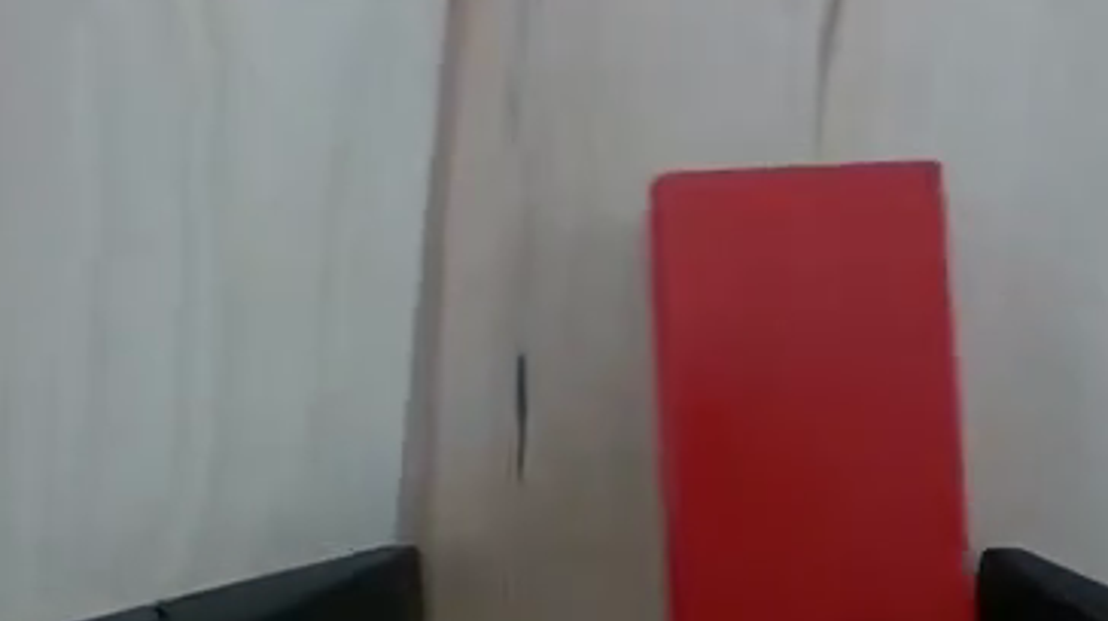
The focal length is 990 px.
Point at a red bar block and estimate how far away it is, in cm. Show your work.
Location: (811, 464)
Opposite edges: (662, 477), (963, 459)
Span in the image = √((963 - 662)² + (477 - 459)²) = 302 px
True span ≈ 2.8 cm
Depth = focal length · true span / span in the image = 990 · 2.8 / 302 = 9.2 cm
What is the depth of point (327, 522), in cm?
11.5
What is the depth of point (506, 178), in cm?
11.6
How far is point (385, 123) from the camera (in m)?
0.117
